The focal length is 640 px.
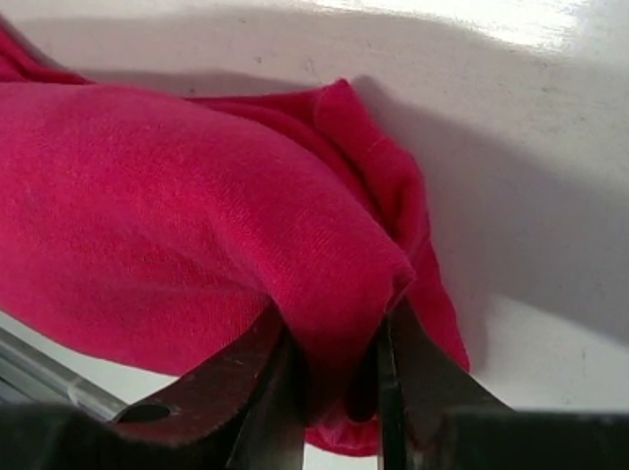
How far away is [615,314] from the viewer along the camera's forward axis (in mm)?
137

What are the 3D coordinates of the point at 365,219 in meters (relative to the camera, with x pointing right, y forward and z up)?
(0.010, 0.122, 0.003)

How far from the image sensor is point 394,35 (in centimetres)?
13.5

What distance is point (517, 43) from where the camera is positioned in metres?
0.120

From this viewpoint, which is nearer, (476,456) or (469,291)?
(476,456)

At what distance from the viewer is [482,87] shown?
129 mm

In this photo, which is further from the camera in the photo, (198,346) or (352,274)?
(198,346)

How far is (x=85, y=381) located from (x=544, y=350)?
0.270m

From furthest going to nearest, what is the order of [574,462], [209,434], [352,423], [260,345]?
1. [352,423]
2. [260,345]
3. [209,434]
4. [574,462]

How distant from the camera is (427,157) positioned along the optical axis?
146 millimetres

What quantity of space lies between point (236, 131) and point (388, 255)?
4.2 centimetres

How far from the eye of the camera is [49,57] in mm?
218

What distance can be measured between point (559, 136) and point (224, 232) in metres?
0.069

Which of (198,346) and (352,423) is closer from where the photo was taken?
(352,423)

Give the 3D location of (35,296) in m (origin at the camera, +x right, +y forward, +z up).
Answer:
(-0.074, 0.177, -0.016)

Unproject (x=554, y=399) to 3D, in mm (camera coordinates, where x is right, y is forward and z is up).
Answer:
(61, 160, -42)

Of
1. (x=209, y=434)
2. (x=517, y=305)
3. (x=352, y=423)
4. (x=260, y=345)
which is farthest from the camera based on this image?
(x=517, y=305)

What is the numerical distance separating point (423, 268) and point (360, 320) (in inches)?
1.83

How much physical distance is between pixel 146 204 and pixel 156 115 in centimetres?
2.2

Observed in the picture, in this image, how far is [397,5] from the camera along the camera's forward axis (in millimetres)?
131

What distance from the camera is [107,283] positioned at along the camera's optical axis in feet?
0.523

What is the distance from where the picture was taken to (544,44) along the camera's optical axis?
0.117 meters
